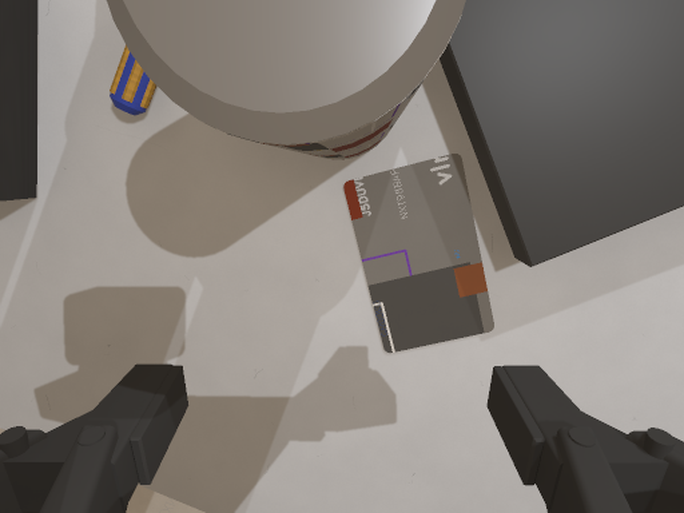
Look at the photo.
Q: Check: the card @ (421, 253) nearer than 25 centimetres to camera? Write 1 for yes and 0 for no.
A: 1
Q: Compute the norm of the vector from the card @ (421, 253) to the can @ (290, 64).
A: approximately 14.8 centimetres
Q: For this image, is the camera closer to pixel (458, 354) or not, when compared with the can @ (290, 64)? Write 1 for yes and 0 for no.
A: 0
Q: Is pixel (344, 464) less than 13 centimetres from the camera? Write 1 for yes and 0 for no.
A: 0
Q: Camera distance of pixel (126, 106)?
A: approximately 17.7 centimetres
